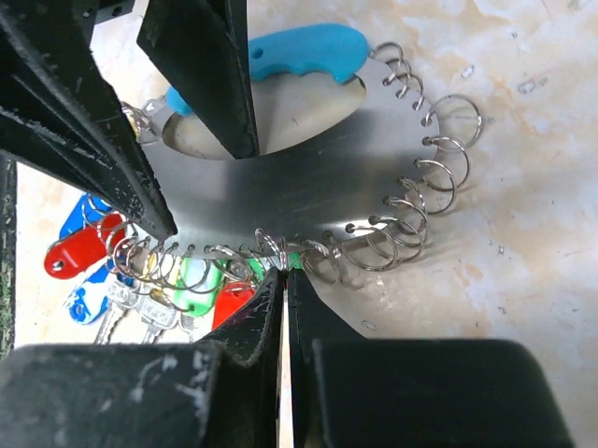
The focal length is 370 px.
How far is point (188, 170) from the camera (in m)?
0.189
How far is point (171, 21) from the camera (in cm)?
15.1
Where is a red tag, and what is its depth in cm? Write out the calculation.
Pixel: (81, 249)
Opposite edges: (76, 231), (95, 262)
Apparent size = sqrt((95 - 76)**2 + (262 - 231)**2) = 36 px
Actual size ~ 2.0 cm
Depth = focal length * actual size / apparent size = 370 * 2.0 / 36 = 20.6 cm
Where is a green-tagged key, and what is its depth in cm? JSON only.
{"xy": [198, 303], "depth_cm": 17.7}
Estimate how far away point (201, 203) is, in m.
0.180
